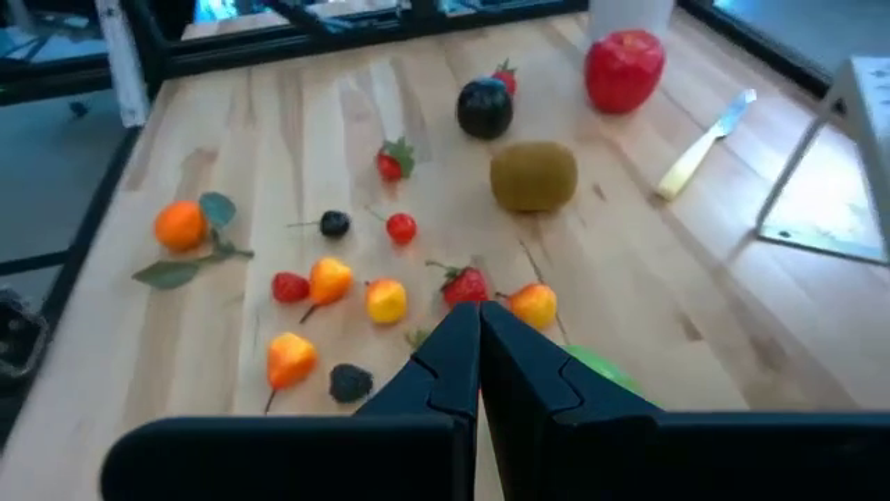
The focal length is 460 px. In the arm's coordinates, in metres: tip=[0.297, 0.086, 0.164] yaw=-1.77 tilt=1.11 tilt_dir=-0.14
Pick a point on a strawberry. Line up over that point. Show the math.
Strawberry: at (397, 152)
Spot straight below the gripper: below the picture
Offset right in the picture ≈ -0.070 m
Offset up in the picture ≈ 0.281 m
Picture right, in the arm's axes = (cos(yaw), sin(yaw)) = (cos(-1.77), sin(-1.77)) = (-0.198, -0.980)
Picture up, in the arm's axes = (-sin(yaw), cos(yaw)) = (0.980, -0.198)
Move = offset right · picture right + offset up · picture up = -0.070 · (-0.198, -0.980) + 0.281 · (0.980, -0.198) = (0.289, 0.013) m
New position = tip + move = (0.297, 0.086) + (0.289, 0.013) = (0.586, 0.099) m
Distance to move = √(0.289² + 0.013²) = 0.289 m
Already lined up (within 0.02 m)? 0.289 ≥ 0.02, so no
